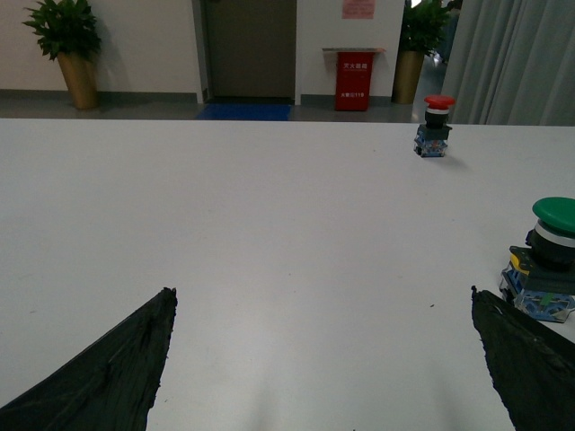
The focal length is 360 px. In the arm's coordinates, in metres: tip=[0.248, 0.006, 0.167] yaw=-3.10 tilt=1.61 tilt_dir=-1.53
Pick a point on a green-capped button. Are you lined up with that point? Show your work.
Green-capped button: at (548, 260)
Where the gripper would land if lowered vertically: below the picture
Error right in the picture ~ 0.143 m
Error up in the picture ~ 0.096 m
Picture right, in the arm's axes = (cos(yaw), sin(yaw)) = (cos(-3.10), sin(-3.10)) = (-0.999, -0.042)
Picture up, in the arm's axes = (-sin(yaw), cos(yaw)) = (0.042, -0.999)
Move = error right * picture right + error up * picture up = 0.143 * (-0.999, -0.042) + 0.096 * (0.042, -0.999) = (-0.139, -0.102) m
New position = tip + move = (0.248, 0.006) + (-0.139, -0.102) = (0.109, -0.096) m
Length of the move = sqrt((-0.139)**2 + (-0.102)**2) = 0.172 m
Lined up (within 0.02 m)? 0.172 >= 0.02, so no
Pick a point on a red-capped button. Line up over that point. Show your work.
Red-capped button: at (435, 126)
Where the gripper would land if lowered vertically: below the picture
Error right in the picture ~ 0.180 m
Error up in the picture ~ 0.388 m
Picture right, in the arm's axes = (cos(yaw), sin(yaw)) = (cos(-3.10), sin(-3.10)) = (-0.999, -0.042)
Picture up, in the arm's axes = (-sin(yaw), cos(yaw)) = (0.042, -0.999)
Move = error right * picture right + error up * picture up = 0.180 * (-0.999, -0.042) + 0.388 * (0.042, -0.999) = (-0.164, -0.395) m
New position = tip + move = (0.248, 0.006) + (-0.164, -0.395) = (0.084, -0.389) m
Length of the move = sqrt((-0.164)**2 + (-0.395)**2) = 0.428 m
Already lined up (within 0.02 m)? 0.428 >= 0.02, so no
